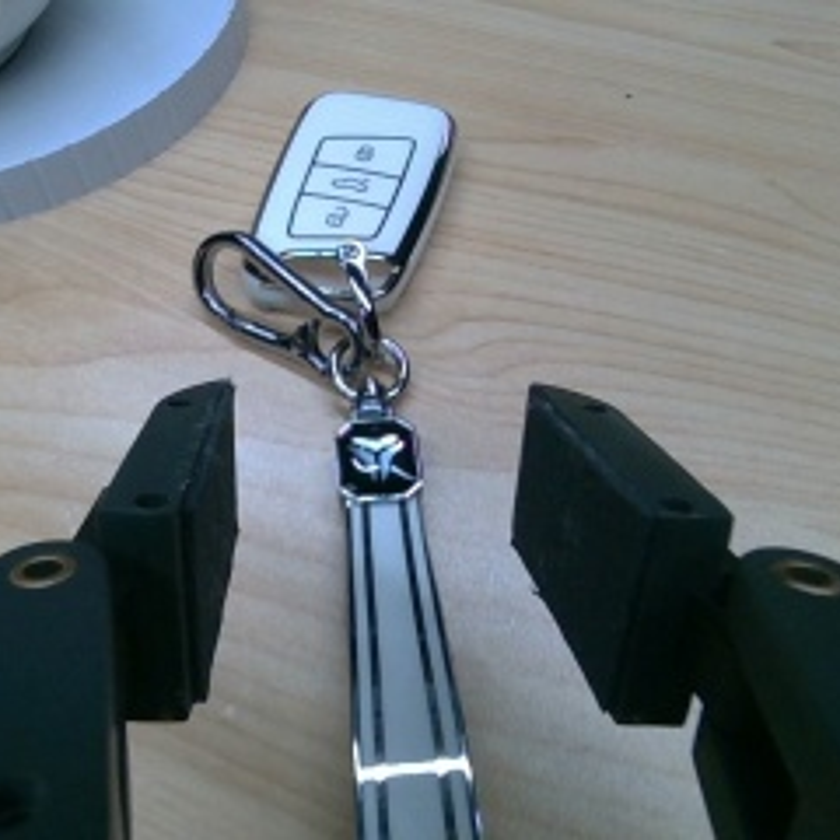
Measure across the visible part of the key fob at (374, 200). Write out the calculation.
Real span ≈ 3.8 cm
Edges: (282, 163), (431, 223)
Span in the image = √((431 − 282)² + (223 − 163)²) = 161 px
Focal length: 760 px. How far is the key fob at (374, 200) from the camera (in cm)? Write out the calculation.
Distance = focal length × real span ÷ span in the image = 760 × 3.8 ÷ 161 = 17.9 cm
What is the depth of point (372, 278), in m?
0.17
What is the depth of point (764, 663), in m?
0.06
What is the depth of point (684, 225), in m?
0.19
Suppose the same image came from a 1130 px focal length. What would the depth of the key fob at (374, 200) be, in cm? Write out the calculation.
Distance = focal length × real span ÷ span in the image = 1130 × 3.8 ÷ 161 = 26.7 cm
